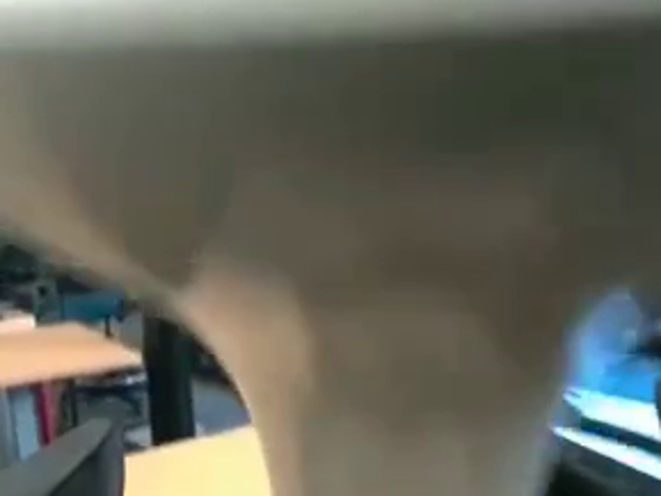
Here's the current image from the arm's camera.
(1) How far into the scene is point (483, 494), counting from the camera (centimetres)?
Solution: 7.7
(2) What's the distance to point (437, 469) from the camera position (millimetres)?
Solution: 74
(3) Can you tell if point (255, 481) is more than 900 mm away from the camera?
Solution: Yes.
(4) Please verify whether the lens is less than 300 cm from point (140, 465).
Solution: Yes.
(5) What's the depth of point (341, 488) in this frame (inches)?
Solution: 3.0
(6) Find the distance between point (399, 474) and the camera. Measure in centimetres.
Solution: 7.4
